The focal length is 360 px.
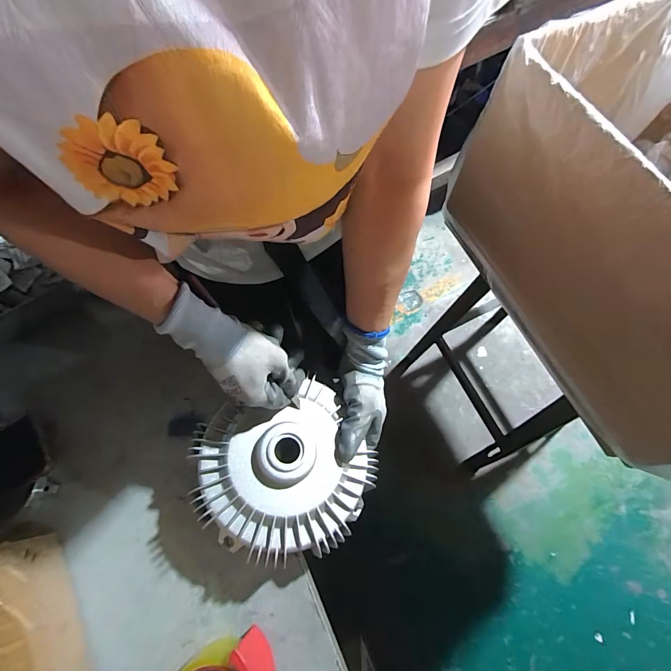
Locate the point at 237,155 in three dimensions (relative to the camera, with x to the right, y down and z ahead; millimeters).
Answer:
(-42, -77, 153)

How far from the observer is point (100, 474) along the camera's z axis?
1.395 feet

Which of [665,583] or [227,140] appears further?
[665,583]

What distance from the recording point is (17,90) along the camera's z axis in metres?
0.114

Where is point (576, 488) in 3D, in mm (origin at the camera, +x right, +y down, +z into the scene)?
(706, 448, 1044)

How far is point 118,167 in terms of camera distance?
145mm

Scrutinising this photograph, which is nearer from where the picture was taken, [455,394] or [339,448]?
[339,448]

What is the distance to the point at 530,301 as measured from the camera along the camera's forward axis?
0.427 metres

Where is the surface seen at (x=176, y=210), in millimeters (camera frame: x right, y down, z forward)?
(-78, -62, 176)

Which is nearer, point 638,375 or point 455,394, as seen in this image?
point 638,375

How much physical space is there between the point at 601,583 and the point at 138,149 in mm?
1381

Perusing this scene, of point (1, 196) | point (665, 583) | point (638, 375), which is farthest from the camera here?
point (665, 583)

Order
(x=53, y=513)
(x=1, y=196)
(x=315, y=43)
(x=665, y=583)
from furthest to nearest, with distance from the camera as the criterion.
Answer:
(x=665, y=583)
(x=53, y=513)
(x=1, y=196)
(x=315, y=43)

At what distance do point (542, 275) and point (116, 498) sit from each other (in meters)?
0.554

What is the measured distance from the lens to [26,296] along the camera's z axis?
446 millimetres

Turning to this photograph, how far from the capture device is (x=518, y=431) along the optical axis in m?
0.745

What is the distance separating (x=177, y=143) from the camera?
0.468 ft

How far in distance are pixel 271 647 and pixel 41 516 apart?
29.5 cm

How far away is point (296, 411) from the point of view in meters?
0.383

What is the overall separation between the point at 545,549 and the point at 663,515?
355mm

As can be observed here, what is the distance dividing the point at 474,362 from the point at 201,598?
1.043 m

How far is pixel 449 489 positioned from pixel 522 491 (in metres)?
0.217

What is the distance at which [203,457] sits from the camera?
1.181 ft
